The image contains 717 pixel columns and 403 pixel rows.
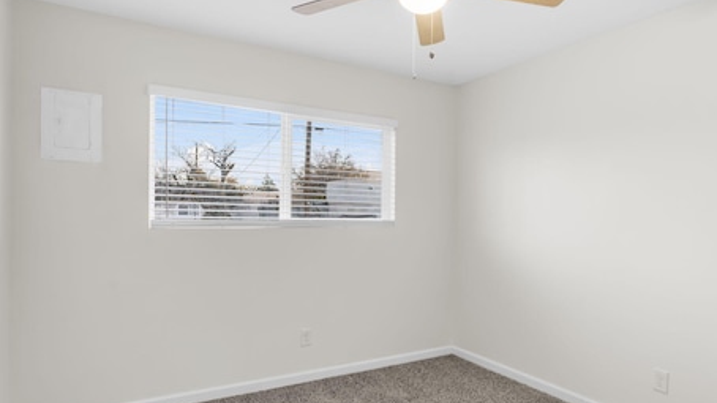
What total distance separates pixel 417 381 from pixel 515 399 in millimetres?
727

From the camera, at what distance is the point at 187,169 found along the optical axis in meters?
3.26

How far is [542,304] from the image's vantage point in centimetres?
334

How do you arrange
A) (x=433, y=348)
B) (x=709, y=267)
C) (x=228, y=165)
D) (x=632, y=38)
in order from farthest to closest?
(x=433, y=348)
(x=228, y=165)
(x=632, y=38)
(x=709, y=267)

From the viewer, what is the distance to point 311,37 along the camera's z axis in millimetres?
3235

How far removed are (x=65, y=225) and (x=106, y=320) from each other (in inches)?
23.6

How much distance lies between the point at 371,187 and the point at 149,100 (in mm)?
1693

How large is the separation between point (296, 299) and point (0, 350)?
1.66 m

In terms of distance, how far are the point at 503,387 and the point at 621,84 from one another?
219 centimetres

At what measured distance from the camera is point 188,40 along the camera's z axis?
3233mm

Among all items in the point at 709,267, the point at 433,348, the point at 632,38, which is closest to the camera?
the point at 709,267

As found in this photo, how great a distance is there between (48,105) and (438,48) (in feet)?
7.74

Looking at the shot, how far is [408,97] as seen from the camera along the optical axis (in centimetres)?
405

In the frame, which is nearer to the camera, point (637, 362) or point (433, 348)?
point (637, 362)

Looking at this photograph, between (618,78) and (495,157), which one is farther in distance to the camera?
(495,157)

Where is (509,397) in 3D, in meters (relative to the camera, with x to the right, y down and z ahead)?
(1.04, 1.35, 3.19)

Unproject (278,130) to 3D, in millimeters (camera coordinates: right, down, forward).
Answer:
(-558, -502, 3551)

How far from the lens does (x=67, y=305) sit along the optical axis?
9.49 ft

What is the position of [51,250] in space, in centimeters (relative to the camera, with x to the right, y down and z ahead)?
(-171, 28, 286)

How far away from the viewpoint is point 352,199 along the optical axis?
3.85m

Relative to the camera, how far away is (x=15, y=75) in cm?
281

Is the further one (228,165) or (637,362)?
(228,165)

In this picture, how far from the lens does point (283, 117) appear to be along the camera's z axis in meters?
3.56
